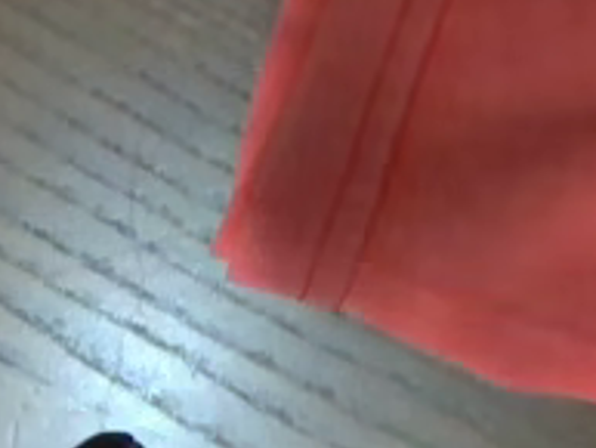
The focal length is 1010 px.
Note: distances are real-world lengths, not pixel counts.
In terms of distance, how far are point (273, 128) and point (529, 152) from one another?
0.045 metres

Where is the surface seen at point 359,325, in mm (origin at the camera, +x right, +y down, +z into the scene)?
(12, 18, 181)

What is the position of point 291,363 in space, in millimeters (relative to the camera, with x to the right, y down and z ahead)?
(0, 24, 184)

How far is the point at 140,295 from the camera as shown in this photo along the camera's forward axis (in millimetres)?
183

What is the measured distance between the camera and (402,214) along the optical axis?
0.579 feet

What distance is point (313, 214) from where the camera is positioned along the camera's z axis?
7.00 inches

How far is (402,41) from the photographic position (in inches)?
6.71

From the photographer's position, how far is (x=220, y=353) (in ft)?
0.605

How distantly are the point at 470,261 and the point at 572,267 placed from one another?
0.72 inches

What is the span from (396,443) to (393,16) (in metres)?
0.076

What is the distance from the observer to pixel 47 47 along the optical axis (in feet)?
0.576

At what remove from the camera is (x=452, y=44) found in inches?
6.68

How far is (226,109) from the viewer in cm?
17.5

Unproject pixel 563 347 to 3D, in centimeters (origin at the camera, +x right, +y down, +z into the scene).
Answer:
(4.8, 2.2, 17.8)

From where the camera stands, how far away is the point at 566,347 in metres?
0.178
